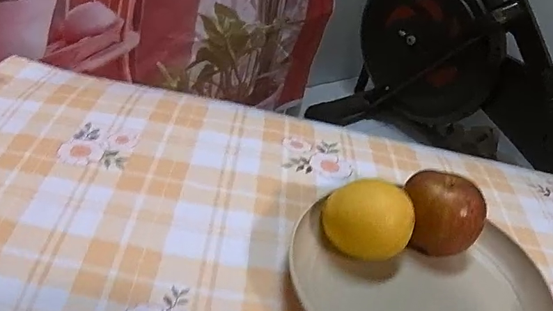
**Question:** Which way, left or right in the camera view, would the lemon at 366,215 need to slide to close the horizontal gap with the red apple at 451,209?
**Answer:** right

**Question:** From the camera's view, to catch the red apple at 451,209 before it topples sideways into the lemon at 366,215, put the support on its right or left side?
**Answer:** left

